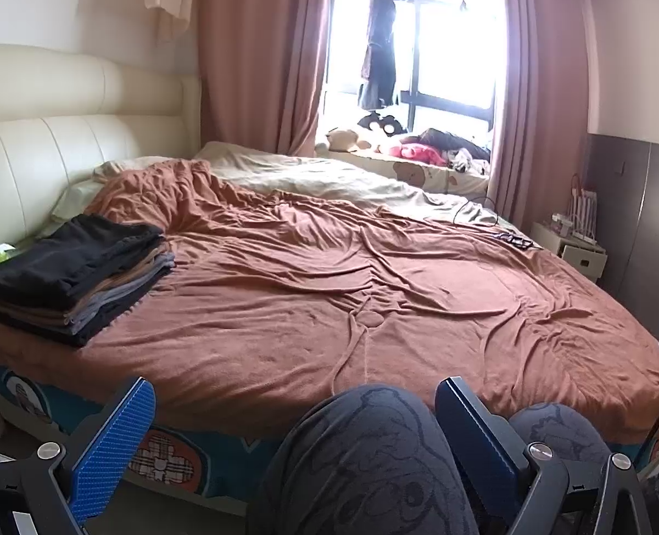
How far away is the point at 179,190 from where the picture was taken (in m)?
0.996

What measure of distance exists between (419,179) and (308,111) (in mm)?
765

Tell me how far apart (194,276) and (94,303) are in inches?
10.14

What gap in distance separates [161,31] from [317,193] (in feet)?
4.205

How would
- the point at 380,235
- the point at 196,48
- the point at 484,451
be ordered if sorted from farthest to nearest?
the point at 196,48 > the point at 380,235 > the point at 484,451

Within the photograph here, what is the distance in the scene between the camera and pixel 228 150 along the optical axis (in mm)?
1536

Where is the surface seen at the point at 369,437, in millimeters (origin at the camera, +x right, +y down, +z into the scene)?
(34, 132, 241)

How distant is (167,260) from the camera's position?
602 millimetres

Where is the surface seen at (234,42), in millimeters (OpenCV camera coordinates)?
(-517, -1333, 1606)

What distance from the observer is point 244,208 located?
44.88 inches

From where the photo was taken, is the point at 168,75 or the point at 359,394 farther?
the point at 168,75

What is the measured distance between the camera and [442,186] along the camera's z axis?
1.947m

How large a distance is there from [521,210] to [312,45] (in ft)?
5.082

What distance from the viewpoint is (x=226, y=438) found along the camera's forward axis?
40.9 cm

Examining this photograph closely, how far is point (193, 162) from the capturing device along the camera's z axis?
1254mm

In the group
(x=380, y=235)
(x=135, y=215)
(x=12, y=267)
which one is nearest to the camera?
(x=12, y=267)

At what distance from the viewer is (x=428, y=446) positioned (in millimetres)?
226

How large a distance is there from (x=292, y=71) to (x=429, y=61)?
54.96 inches

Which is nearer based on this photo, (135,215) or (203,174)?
(135,215)

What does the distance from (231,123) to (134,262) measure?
1.565m

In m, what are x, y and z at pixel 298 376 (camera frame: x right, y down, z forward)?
(-0.038, 0.139, 0.412)

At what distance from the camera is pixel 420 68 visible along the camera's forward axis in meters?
2.384

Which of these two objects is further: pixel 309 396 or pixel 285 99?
pixel 285 99
